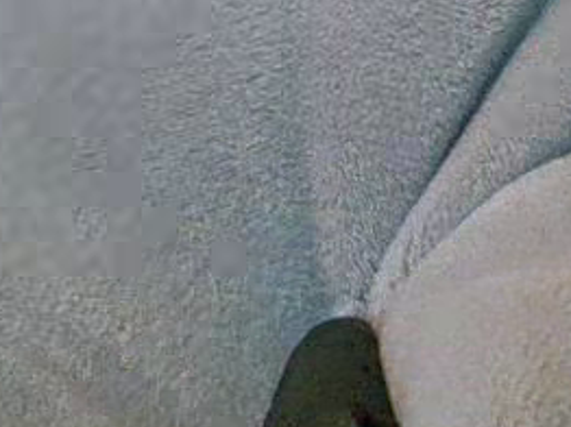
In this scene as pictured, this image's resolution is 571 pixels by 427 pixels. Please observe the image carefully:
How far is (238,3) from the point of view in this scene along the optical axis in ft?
0.342

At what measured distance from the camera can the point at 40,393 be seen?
0.289ft

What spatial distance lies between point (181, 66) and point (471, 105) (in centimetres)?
3.3

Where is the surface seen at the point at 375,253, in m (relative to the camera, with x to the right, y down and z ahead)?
(0.010, 0.005, 0.097)

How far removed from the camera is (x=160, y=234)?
0.098m

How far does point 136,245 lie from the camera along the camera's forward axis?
9.7 centimetres

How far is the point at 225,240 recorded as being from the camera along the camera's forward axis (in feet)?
0.324

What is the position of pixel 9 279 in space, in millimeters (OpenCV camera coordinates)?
(-28, 7, 93)

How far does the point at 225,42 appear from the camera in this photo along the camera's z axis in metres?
0.104

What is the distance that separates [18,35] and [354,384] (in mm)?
59

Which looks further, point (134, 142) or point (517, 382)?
point (134, 142)

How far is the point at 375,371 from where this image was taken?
7.4 centimetres

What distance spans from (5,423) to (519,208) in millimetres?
54

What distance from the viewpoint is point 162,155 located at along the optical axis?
0.331 feet

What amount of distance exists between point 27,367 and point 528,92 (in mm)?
60

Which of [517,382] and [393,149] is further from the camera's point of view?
[393,149]

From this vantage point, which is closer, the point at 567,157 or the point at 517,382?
the point at 517,382

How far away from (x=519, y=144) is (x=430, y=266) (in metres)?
0.018

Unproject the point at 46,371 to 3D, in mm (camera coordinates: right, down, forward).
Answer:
(-24, 16, 89)

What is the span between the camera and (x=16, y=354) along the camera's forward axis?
89mm
